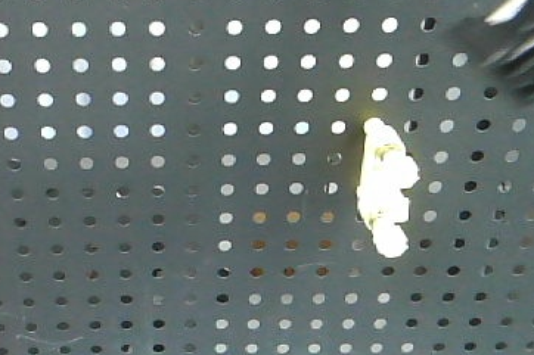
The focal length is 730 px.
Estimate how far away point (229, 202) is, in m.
0.334
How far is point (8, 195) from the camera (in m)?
0.326
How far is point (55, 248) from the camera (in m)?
0.341
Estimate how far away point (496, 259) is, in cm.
35.0
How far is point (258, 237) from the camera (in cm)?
34.1
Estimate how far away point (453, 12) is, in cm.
29.6
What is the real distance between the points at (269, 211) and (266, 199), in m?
0.006
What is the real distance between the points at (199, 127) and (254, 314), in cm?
10.8
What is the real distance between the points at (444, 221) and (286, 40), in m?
0.123
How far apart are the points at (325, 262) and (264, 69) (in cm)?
10.7
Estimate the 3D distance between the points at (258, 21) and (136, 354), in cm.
18.6
